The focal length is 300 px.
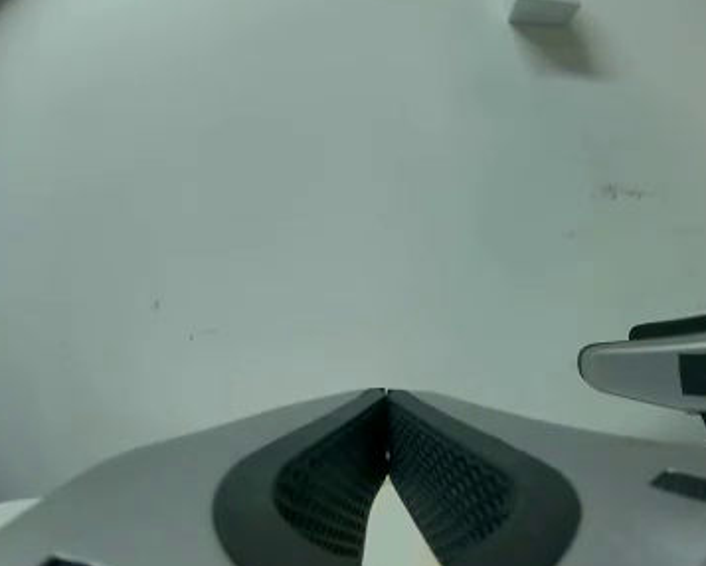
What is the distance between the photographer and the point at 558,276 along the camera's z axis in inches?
10.56

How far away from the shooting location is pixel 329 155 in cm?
30.2

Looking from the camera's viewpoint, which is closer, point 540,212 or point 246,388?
point 540,212

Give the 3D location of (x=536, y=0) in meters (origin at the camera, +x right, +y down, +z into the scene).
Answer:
(0.202, -0.317, 0.210)

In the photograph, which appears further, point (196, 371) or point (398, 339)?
point (196, 371)

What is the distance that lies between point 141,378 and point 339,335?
28.6 centimetres

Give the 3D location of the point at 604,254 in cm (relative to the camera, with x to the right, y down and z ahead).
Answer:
(27.0, -2.4, 25.7)

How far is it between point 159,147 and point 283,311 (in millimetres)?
278

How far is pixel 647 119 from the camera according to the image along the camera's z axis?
0.756 feet

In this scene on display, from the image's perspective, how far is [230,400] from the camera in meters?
0.34

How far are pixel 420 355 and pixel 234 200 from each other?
0.26 metres

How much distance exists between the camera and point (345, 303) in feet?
1.01

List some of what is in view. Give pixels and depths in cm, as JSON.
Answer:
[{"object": "point", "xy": [384, 404], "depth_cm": 10.1}]

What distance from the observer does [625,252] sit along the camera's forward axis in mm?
251

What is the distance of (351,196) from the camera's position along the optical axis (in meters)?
0.30

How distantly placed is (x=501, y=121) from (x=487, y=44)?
0.348 ft

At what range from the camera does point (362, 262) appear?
303 millimetres

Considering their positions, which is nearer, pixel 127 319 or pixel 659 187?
pixel 659 187
